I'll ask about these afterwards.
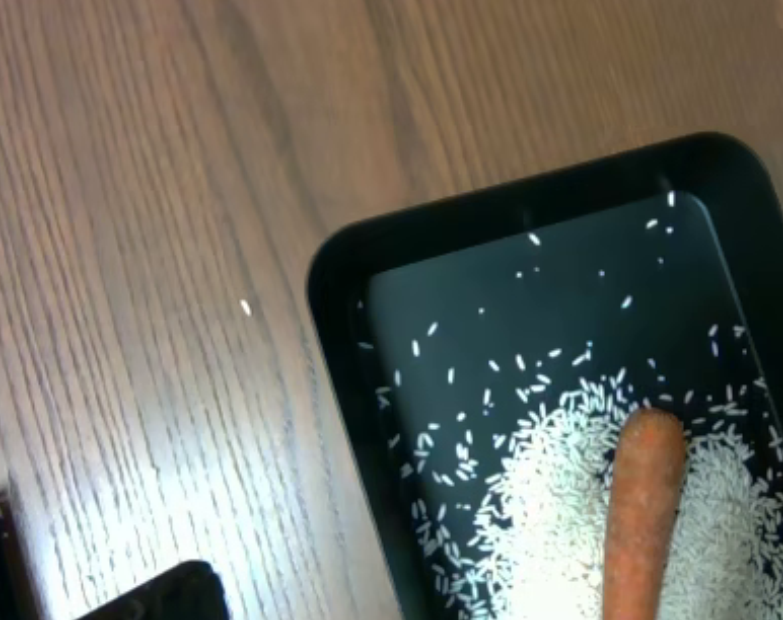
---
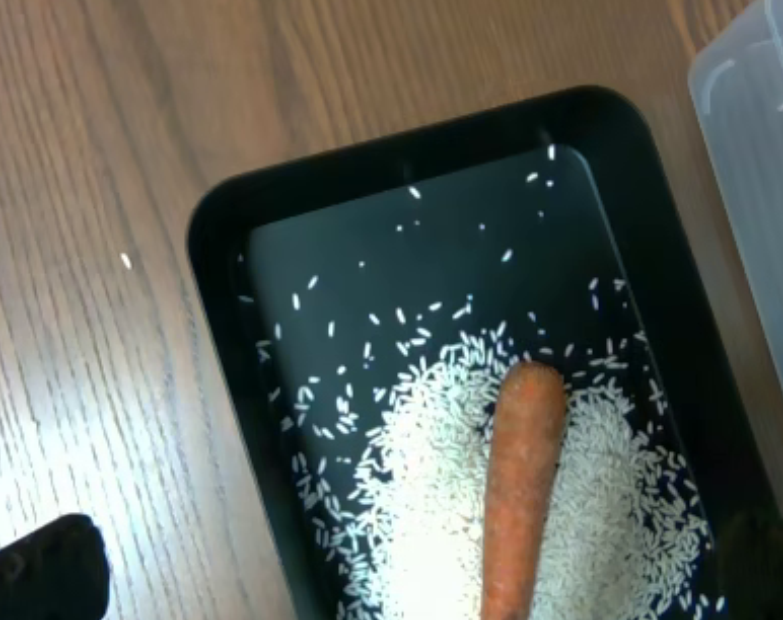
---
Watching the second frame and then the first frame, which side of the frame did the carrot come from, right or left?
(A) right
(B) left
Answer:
B
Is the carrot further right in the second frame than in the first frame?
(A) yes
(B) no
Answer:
B
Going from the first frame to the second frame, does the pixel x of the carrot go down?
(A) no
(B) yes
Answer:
B
